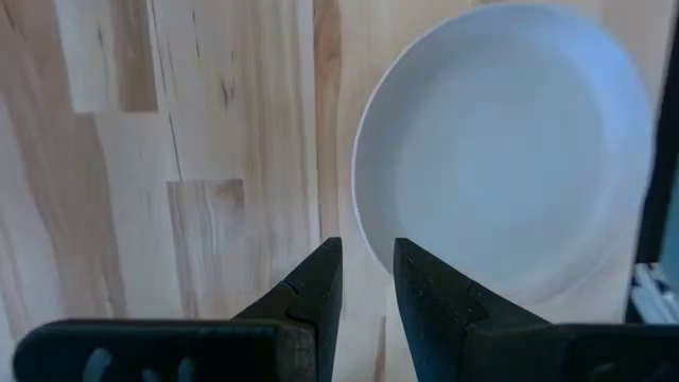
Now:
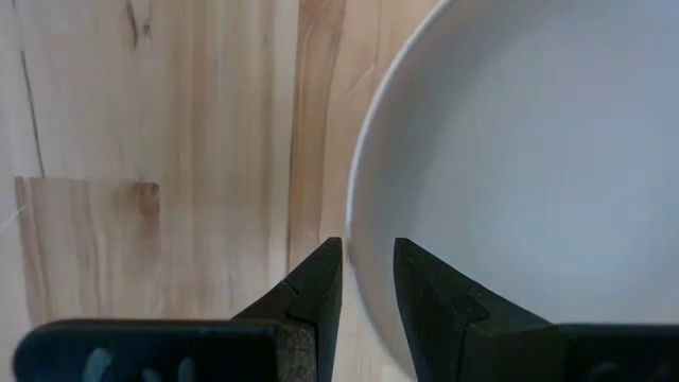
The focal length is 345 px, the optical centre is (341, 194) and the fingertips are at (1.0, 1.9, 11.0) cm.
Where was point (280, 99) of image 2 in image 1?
[308, 121]
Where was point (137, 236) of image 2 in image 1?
[232, 213]
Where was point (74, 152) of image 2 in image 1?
[197, 164]
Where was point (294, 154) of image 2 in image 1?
[318, 157]
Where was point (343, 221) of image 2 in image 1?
[351, 200]
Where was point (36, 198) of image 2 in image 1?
[178, 194]
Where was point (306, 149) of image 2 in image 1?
[325, 153]
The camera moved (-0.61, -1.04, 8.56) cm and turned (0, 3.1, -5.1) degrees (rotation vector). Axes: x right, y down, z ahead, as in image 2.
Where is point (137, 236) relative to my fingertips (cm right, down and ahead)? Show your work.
In image 1: (232, 213)
Lens distortion: small
With the camera's turn undone = (232, 213) rotated by (0, -3.1, 5.1) degrees = (210, 203)
Parallax in x = 210 - 137 = 73 px
Pixels from centre = 210 - 341 = -131 px
Depth = (focal length · move right - pixels from centre · move ahead) / parallax = (345 · (-0.61) - (-131) · 8.56) / 73 = (-210.45 - (-1121.36)) / 73 = 910.91 / 73 = 12.5 cm
Right of the camera = (x - centre x) · depth / focal length = (137 - 341) · 12.5 / 345 = -7.4 cm
Down from the camera = (y - centre y) · depth / focal length = (236 - 194) · 12.5 / 345 = 1.5 cm
From the fingertips = (right, down, depth) - fingertips = (-7.4, 1.5, 12.5) - (1.0, 1.9, 11.0) = (-8.4, -0.4, 1.5) cm
If I closed now, would that point be between the fingertips? no
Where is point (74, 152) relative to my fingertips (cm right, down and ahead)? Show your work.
In image 1: (197, 164)
Lens distortion: small
With the camera's turn undone = (197, 164) rotated by (0, -3.1, 5.1) degrees = (178, 149)
Parallax in x = 178 - 74 = 104 px
Pixels from centre = 178 - 341 = -163 px
Depth = (focal length · move right - pixels from centre · move ahead) / parallax = (345 · (-0.61) - (-163) · 8.56) / 104 = (-210.45 - (-1395.28)) / 104 = 1184.83 / 104 = 11.4 cm
Right of the camera = (x - centre x) · depth / focal length = (74 - 341) · 11.4 / 345 = -8.8 cm
Down from the camera = (y - centre y) · depth / focal length = (152 - 194) · 11.4 / 345 = -1.4 cm
From the fingertips = (right, down, depth) - fingertips = (-8.8, -1.4, 11.4) - (1.0, 1.9, 11.0) = (-9.8, -3.3, 0.4) cm
If I closed now, would that point be between the fingertips? no
